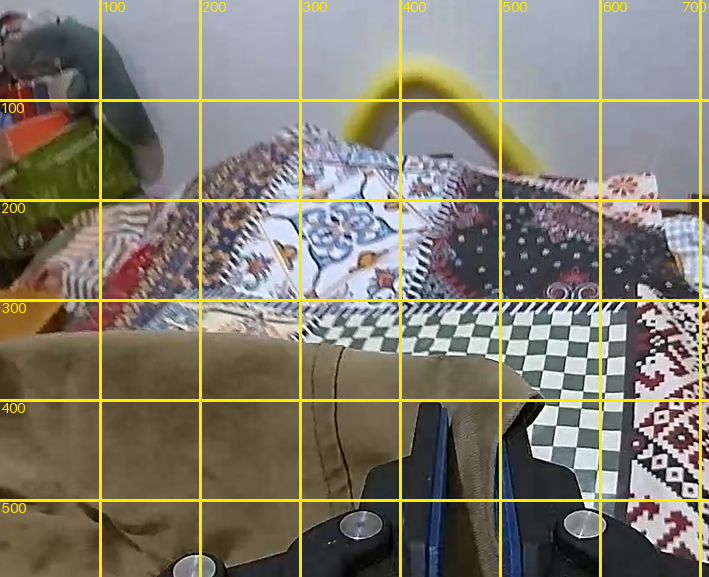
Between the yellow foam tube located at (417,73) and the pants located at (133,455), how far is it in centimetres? 124.6 cm
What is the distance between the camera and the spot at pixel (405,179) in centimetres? 59.5 cm
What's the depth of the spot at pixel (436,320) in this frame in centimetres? 42.9 cm
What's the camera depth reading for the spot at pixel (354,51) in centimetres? 129.0 cm
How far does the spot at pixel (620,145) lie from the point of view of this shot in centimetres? 120.1 cm
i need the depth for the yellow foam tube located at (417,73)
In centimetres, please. 124.6 cm
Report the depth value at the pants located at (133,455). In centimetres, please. 17.1 cm
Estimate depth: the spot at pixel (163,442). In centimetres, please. 16.6 cm
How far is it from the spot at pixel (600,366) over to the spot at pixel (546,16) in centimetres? 105.3 cm
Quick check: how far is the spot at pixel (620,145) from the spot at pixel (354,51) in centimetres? 72.7 cm
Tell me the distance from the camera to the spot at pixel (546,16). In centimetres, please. 108.0 cm
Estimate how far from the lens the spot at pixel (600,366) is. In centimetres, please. 33.6 cm
